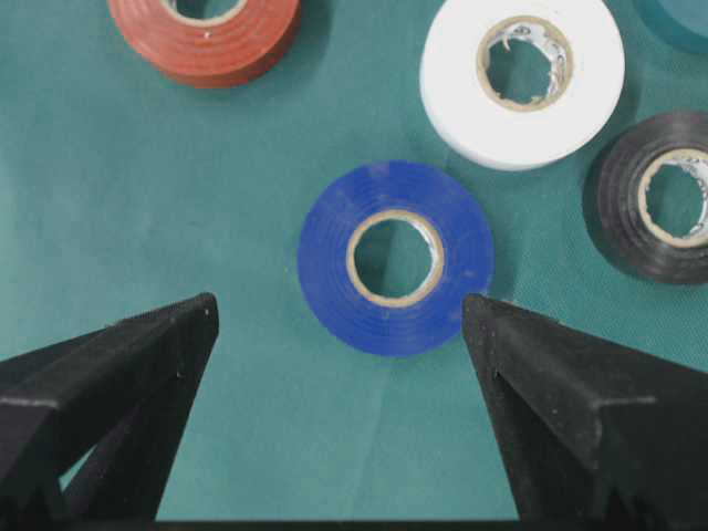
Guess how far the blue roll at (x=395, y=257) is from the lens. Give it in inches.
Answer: 11.3
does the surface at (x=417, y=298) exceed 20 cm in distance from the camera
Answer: Yes.
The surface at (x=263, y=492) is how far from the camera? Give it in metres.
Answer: 0.291
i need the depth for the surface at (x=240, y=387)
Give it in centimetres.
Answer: 29.0
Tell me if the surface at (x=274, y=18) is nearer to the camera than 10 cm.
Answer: No.
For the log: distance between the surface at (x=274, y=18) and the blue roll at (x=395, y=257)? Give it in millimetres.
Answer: 101
